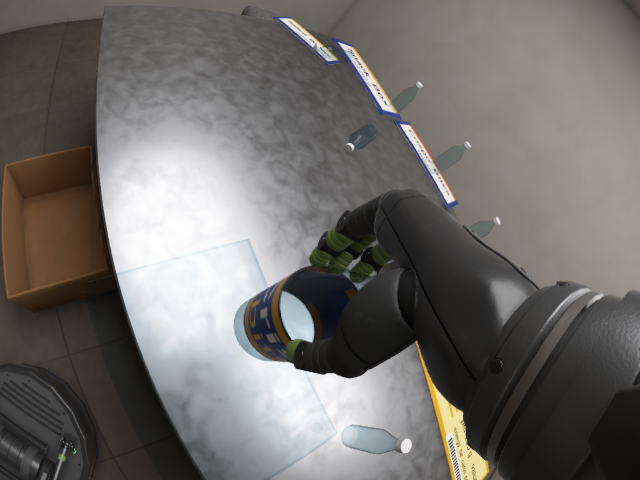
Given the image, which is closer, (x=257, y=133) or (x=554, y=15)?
(x=257, y=133)

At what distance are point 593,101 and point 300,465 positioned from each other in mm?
2483

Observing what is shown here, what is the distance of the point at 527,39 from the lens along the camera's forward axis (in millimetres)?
1400

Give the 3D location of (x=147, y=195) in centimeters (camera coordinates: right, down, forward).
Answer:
(-37.8, -9.8, 55.8)

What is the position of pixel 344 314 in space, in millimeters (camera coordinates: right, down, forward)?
(10, 29, 112)

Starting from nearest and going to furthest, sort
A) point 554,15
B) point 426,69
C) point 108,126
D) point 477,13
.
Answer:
point 108,126 < point 554,15 < point 477,13 < point 426,69

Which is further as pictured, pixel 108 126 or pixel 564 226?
pixel 564 226

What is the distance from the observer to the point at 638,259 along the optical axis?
114.7 centimetres

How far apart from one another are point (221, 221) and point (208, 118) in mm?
323

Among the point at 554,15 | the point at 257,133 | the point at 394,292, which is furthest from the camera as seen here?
the point at 554,15

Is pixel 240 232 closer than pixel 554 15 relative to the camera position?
Yes

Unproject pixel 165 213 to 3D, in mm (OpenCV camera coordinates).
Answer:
(-334, -57, 568)

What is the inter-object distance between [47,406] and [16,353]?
381 millimetres

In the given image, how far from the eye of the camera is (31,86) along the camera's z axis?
0.967 meters

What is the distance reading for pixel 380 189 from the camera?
3.313ft

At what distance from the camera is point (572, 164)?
145.3cm

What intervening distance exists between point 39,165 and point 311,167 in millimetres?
1133

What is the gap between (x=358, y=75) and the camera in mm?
1316

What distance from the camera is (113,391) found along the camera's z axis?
0.845m

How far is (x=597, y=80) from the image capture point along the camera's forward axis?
3.656 feet

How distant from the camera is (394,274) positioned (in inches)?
3.96

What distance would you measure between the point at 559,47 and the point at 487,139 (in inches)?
38.59

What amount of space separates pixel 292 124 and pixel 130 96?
515mm
